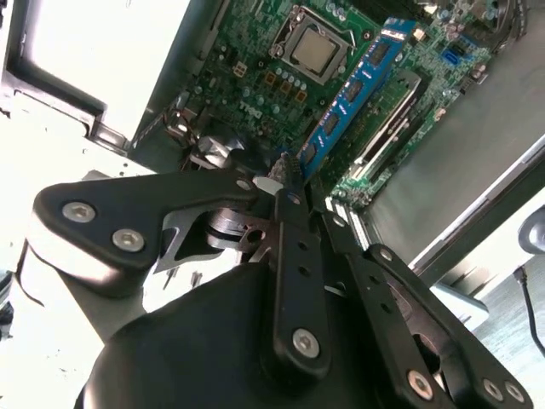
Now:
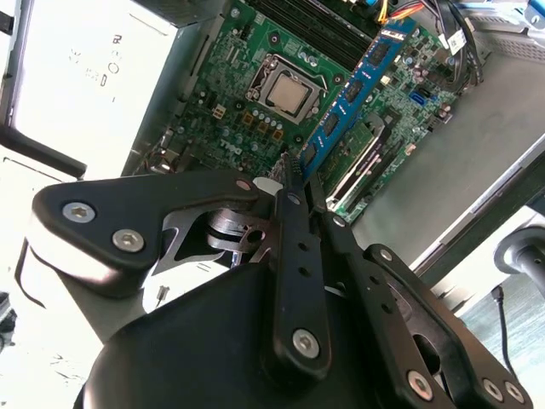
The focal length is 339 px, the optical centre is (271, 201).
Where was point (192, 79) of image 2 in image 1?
[211, 34]
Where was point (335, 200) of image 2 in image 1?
[363, 163]
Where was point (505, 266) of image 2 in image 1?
[530, 245]
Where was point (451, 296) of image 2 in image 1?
[471, 278]
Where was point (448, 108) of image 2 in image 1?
[483, 68]
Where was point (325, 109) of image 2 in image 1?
[351, 70]
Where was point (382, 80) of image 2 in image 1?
[415, 34]
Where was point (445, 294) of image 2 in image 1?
[465, 276]
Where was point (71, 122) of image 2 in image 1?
[90, 52]
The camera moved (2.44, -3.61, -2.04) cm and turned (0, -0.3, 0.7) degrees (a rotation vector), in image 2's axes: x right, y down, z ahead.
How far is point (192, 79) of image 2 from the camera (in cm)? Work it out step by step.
In image 1: (211, 34)
Lens distortion: small
With the camera's turn undone = (211, 34) rotated by (0, 0.3, -0.7) degrees = (211, 35)
Parallax in y = 35 - 79 = -44 px
Pixels from centre = 35 - 201 = -166 px
Depth = (focal length * move down - pixels from centre * move ahead) / parallax = (339 * (-3.61) - (-166) * (-2.04)) / (-44) = (-1223.79 - 338.64) / (-44) = -1562.43 / (-44) = 35.5 cm
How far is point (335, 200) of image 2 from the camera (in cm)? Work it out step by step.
In image 1: (363, 163)
Lens distortion: small
With the camera's turn undone = (363, 163) rotated by (0, 0.3, -0.7) degrees = (364, 162)
Parallax in y = 162 - 200 = -38 px
Pixels from centre = 162 - 201 = -39 px
Depth = (focal length * move down - pixels from centre * move ahead) / parallax = (339 * (-3.61) - (-39) * (-2.04)) / (-38) = (-1223.79 - 79.56) / (-38) = -1303.35 / (-38) = 34.3 cm
